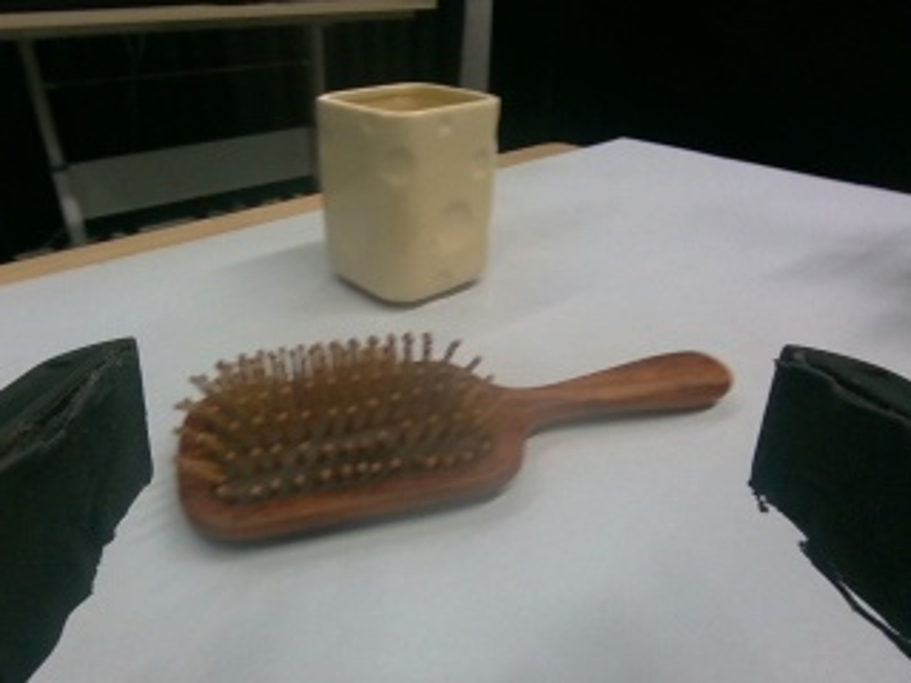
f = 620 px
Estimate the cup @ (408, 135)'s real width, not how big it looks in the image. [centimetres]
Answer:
Approximately 9.9 centimetres.
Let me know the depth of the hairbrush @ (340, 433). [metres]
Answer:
Approximately 0.227 metres.
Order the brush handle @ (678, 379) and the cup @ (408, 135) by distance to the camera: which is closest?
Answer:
The brush handle.
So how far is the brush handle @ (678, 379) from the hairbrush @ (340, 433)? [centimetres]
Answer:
Approximately 15.2 centimetres.
